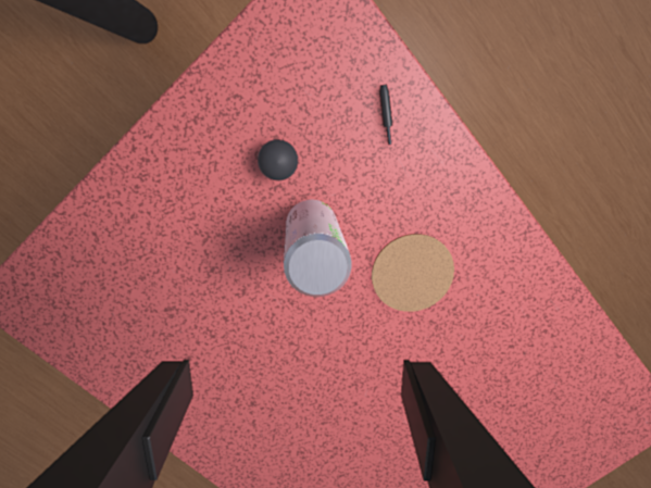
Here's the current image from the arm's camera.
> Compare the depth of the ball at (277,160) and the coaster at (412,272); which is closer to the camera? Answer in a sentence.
Between the ball at (277,160) and the coaster at (412,272), the one closer to the camera is the ball.
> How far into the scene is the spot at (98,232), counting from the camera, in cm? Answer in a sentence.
The spot at (98,232) appears at a camera distance of 43.2 cm.
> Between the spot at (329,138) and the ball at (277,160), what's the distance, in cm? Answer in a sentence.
The actual distance between the spot at (329,138) and the ball at (277,160) is close to 6.7 cm.
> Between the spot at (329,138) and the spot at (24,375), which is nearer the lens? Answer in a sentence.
Out of the spot at (24,375) and the spot at (329,138), closest to the camera is the spot at (329,138).
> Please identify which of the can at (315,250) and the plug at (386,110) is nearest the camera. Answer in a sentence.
Comparing how far the can at (315,250) and the plug at (386,110) are from the camera, the nearer is the can.
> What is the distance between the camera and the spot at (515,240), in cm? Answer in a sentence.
The camera sees the spot at (515,240) at a depth of 46.9 cm.
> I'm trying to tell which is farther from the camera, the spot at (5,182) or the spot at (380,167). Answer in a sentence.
Of the spot at (5,182) and the spot at (380,167), the more distant from the viewpoint is the spot at (5,182).
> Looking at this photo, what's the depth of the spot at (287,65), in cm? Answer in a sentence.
Seen from the camera, the spot at (287,65) lies at a depth of 39.6 cm.
